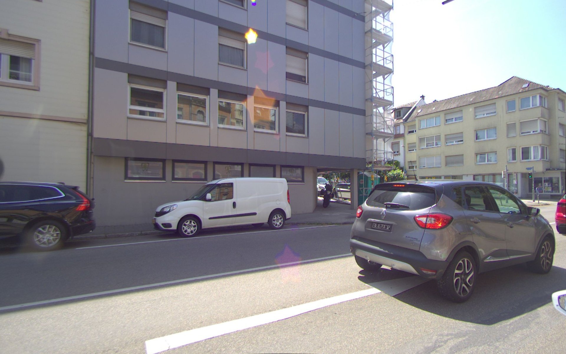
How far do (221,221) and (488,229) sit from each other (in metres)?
7.23

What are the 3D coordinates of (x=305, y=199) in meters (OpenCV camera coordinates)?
(1.12, 1.05, 15.68)

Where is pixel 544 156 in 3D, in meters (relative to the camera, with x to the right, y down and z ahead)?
(30.78, -2.62, 34.44)

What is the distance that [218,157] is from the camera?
1275 centimetres

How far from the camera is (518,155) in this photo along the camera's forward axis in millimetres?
34784

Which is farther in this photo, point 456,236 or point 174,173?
point 174,173

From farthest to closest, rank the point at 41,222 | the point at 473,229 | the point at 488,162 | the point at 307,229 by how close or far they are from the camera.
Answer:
the point at 488,162, the point at 307,229, the point at 41,222, the point at 473,229

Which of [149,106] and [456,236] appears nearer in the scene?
[456,236]

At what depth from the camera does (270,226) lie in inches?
412

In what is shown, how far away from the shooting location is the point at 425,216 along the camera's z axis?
376 cm

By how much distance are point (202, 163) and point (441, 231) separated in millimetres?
10912

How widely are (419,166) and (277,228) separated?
134ft

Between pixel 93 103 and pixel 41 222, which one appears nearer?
pixel 41 222

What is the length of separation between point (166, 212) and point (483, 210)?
7777mm

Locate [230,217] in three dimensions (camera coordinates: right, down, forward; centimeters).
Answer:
(-178, 121, 951)

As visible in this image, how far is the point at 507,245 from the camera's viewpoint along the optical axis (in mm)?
4445

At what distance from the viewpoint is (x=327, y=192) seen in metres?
18.5

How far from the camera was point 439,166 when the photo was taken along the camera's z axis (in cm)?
4252

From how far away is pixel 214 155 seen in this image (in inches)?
495

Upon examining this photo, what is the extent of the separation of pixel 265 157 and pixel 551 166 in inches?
1487

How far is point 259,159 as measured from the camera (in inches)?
542

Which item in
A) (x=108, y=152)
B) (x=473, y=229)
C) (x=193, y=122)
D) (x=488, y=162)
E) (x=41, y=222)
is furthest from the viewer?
(x=488, y=162)

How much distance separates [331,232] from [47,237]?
298 inches
